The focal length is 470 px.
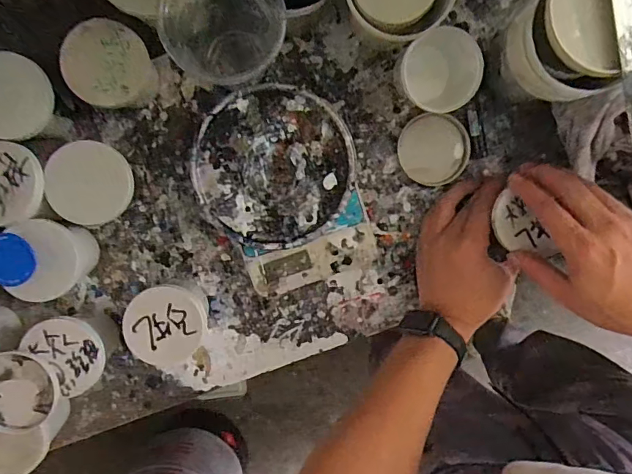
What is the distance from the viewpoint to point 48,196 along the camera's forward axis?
416 millimetres

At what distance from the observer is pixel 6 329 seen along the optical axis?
17.57 inches

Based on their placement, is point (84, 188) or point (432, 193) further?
point (432, 193)

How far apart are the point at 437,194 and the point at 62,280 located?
37.4 cm

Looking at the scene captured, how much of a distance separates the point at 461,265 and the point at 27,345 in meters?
0.40

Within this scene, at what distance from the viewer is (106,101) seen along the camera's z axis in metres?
0.41

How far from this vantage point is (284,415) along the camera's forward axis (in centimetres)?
124.7

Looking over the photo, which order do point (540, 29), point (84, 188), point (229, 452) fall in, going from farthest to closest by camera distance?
point (229, 452)
point (84, 188)
point (540, 29)

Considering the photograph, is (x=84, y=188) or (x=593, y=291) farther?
(x=84, y=188)

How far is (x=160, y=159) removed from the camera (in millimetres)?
479

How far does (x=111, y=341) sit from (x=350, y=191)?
11.54 inches

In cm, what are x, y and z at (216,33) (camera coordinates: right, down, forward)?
(-9.6, -19.7, 45.1)

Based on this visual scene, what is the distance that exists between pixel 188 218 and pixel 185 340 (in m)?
0.13

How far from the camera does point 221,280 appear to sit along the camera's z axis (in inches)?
19.41

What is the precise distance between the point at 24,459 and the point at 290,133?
386mm

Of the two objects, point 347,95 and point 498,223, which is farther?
point 347,95

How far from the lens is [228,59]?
46.2cm

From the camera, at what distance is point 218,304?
1.623 ft

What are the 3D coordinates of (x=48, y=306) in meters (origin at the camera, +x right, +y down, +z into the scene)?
(-0.278, 0.072, 0.485)

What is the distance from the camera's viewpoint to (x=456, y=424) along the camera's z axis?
1.659 ft

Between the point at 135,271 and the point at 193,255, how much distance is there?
0.210ft

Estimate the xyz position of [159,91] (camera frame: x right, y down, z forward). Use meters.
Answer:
(-0.158, -0.148, 0.473)

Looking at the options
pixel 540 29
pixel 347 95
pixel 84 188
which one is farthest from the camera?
pixel 347 95
